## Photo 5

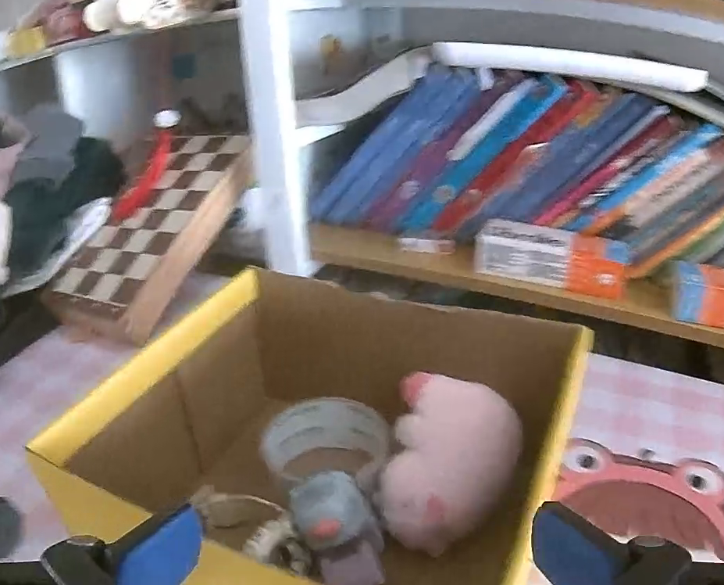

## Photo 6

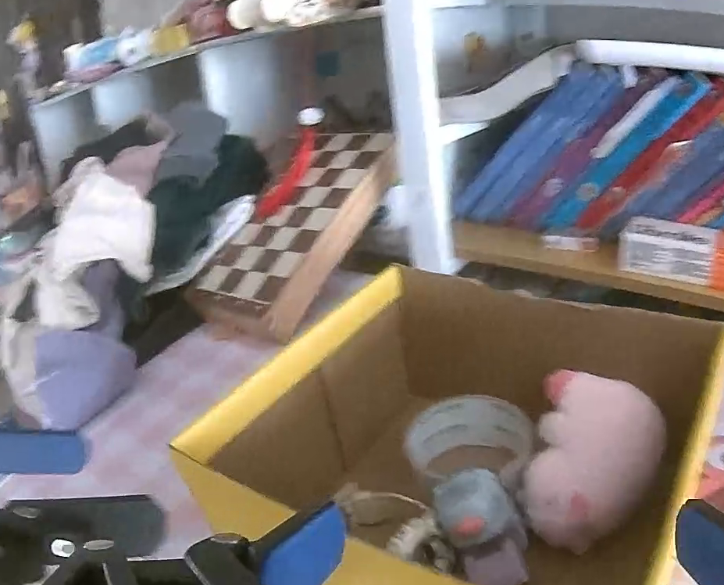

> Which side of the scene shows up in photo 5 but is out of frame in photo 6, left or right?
right
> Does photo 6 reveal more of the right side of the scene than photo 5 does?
no
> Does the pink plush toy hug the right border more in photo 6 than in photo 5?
yes
